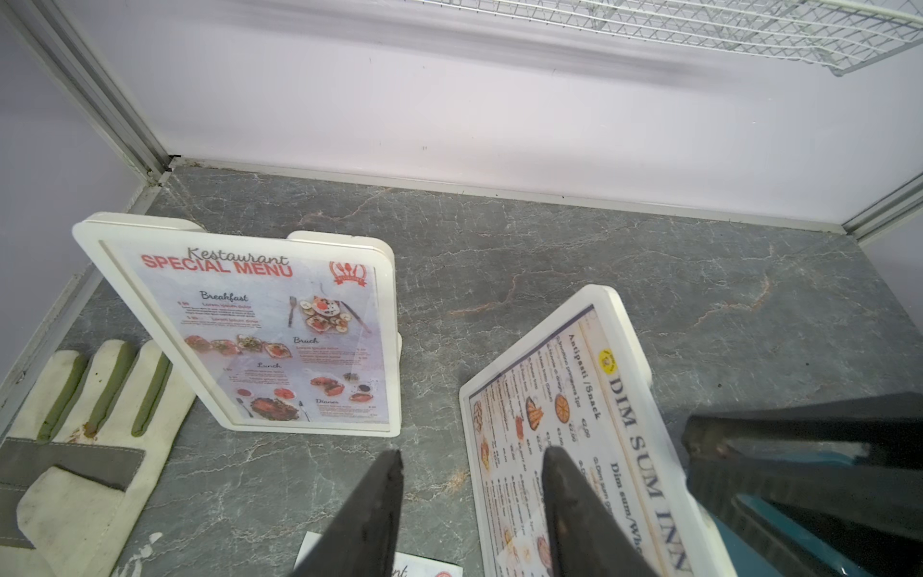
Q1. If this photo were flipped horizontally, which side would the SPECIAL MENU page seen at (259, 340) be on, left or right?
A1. right

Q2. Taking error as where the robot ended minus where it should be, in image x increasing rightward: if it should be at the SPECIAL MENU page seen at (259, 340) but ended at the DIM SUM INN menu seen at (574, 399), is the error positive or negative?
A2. positive

